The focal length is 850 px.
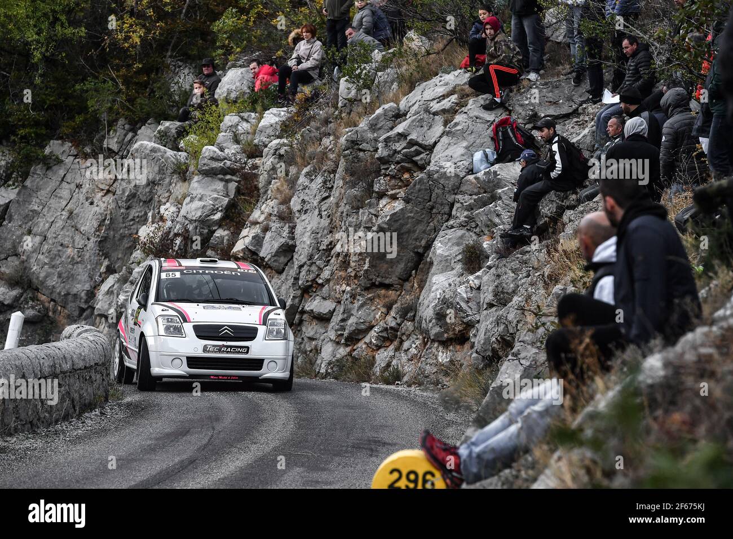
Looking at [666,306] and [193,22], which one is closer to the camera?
[666,306]

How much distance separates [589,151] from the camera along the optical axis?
14.5 m

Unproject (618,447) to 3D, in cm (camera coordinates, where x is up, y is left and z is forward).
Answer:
(-82, -116, 389)

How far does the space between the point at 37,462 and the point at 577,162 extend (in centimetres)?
905

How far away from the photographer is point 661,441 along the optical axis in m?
3.71

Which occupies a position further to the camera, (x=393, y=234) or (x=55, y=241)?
(x=55, y=241)

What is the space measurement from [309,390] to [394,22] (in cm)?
1365

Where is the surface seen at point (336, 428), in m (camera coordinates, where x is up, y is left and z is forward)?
(-1.68, 0.32, 8.93)

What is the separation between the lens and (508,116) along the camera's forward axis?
15.8m

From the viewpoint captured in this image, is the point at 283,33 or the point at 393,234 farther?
the point at 283,33

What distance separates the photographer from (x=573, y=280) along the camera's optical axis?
10.7m

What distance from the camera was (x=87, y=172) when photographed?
32.6m

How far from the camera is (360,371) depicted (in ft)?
56.3

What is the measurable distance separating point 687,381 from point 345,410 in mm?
6817

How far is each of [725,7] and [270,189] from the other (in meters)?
15.6

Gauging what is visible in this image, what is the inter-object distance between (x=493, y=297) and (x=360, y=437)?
17.7 feet

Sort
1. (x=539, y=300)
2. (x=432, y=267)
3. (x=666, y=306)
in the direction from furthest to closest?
(x=432, y=267) > (x=539, y=300) > (x=666, y=306)

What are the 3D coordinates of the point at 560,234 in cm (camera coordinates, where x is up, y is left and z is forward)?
(51, -285, 1244)

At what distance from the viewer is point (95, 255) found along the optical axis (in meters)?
31.4

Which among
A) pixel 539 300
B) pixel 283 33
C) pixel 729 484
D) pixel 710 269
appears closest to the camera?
pixel 729 484

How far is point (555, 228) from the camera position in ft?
43.4

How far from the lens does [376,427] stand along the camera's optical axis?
9.04m

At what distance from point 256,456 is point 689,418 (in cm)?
440
